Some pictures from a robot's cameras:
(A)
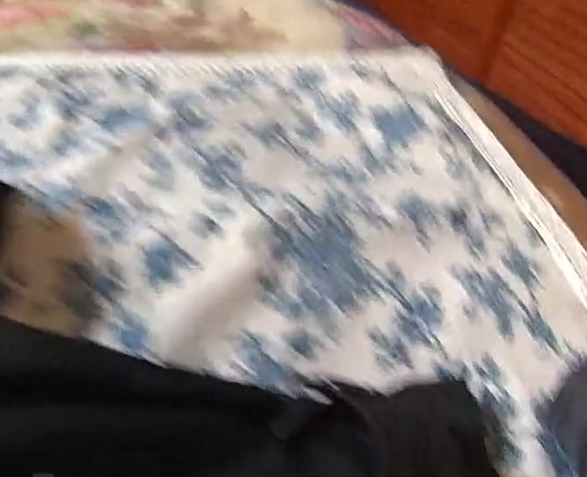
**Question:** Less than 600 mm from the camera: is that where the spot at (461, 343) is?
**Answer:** Yes

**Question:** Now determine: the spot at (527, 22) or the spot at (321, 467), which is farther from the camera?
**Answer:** The spot at (527, 22)

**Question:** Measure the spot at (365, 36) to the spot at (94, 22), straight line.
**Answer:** 338 mm

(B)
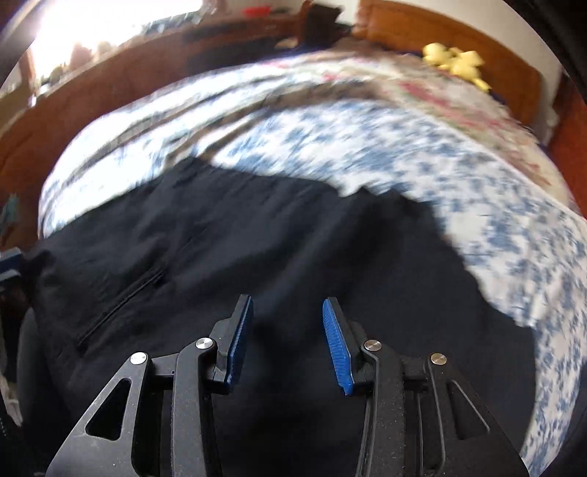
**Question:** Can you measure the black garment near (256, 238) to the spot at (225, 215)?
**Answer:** 42 mm

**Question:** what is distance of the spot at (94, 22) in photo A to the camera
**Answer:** 624 mm

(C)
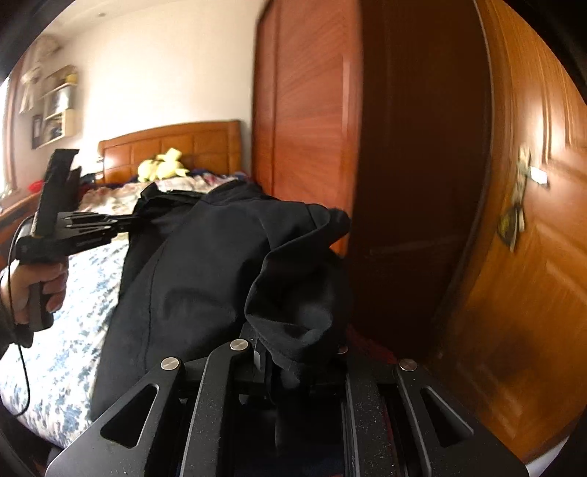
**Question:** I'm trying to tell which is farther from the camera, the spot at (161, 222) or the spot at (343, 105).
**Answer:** The spot at (343, 105)

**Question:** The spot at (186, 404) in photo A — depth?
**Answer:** 181 mm

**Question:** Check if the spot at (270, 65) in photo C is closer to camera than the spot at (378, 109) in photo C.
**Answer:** No

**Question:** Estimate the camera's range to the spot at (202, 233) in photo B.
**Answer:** 176 mm

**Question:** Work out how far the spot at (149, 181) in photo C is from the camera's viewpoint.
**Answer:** 1537 mm

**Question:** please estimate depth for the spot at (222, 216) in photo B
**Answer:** 188 mm

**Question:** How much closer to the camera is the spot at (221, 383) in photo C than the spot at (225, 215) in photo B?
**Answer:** 125 mm

